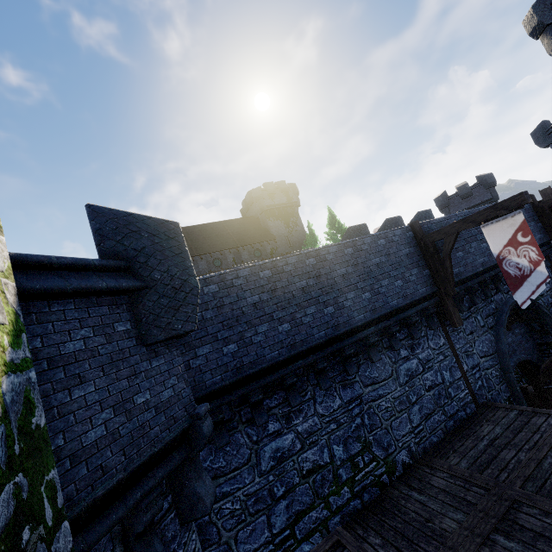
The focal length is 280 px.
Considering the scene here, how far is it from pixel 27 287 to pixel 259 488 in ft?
21.1

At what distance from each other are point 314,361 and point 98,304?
5428 mm

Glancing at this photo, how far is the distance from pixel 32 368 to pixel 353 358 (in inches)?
302

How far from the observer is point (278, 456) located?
6.77 m

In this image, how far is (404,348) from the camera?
9242 millimetres

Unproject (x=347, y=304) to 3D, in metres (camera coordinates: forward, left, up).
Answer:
(8.16, -2.10, -0.85)

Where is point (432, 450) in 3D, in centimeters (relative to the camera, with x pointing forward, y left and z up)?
(850, -482, -538)

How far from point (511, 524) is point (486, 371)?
6185 mm

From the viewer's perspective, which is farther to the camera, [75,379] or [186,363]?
[186,363]

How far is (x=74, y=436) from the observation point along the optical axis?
109 inches

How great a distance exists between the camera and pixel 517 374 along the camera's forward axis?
1516 cm

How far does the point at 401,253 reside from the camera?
31.7ft

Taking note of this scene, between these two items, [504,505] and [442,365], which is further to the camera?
[442,365]

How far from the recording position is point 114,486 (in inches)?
115

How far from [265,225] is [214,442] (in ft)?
124

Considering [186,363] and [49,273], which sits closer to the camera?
[49,273]

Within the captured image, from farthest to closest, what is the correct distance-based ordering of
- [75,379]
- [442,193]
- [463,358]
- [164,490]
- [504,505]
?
1. [442,193]
2. [463,358]
3. [504,505]
4. [164,490]
5. [75,379]

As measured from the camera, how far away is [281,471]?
22.0ft

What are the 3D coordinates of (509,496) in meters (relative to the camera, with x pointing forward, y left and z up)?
(6.13, -5.18, -4.90)

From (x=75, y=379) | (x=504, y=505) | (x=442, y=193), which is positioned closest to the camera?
(x=75, y=379)

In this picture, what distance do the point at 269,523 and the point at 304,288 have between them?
559 centimetres

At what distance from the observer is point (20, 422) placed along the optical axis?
189 centimetres

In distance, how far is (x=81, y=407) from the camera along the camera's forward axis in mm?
2912
